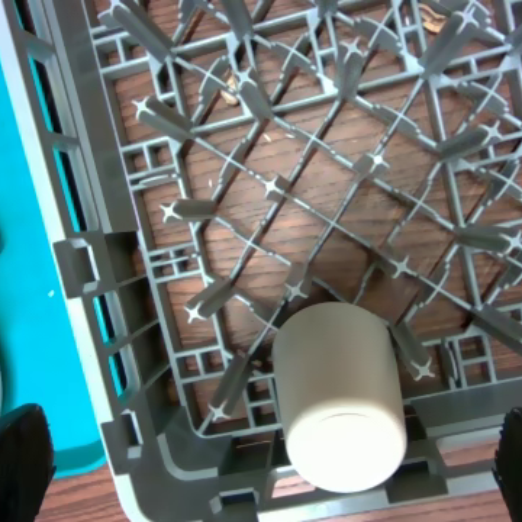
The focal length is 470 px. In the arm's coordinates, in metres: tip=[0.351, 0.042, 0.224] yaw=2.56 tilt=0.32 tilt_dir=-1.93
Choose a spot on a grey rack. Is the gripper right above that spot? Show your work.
Grey rack: pixel (395, 173)
Spot straight below the gripper: (299, 276)
Error right in the picture ~ 0.061 m
Error up in the picture ~ 0.067 m
Picture right, in the arm's axes = (cos(yaw), sin(yaw)) = (cos(2.56), sin(2.56)) = (-0.836, 0.549)
Picture up, in the arm's axes = (-sin(yaw), cos(yaw)) = (-0.549, -0.836)
Move = error right * picture right + error up * picture up = 0.061 * (-0.836, 0.549) + 0.067 * (-0.549, -0.836) = (-0.088, -0.023) m
New position = tip + move = (0.351, 0.042) + (-0.088, -0.023) = (0.263, 0.019) m
Distance to move = sqrt((-0.088)**2 + (-0.023)**2) = 0.091 m
Lined up (within 0.02 m)? 0.091 >= 0.02, so no
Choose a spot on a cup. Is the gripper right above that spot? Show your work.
Cup: pixel (342, 392)
Spot straight below the gripper: (299, 276)
Error right in the picture ~ 0.022 m
Error up in the picture ~ -0.041 m
Picture right, in the arm's axes = (cos(yaw), sin(yaw)) = (cos(2.56), sin(2.56)) = (-0.836, 0.549)
Picture up, in the arm's axes = (-sin(yaw), cos(yaw)) = (-0.549, -0.836)
Move = error right * picture right + error up * picture up = 0.022 * (-0.836, 0.549) + (-0.041) * (-0.549, -0.836) = (0.004, 0.046) m
New position = tip + move = (0.351, 0.042) + (0.004, 0.046) = (0.355, 0.088) m
Distance to move = sqrt(0.004**2 + 0.046**2) = 0.046 m
Lined up (within 0.02 m)? 0.046 >= 0.02, so no
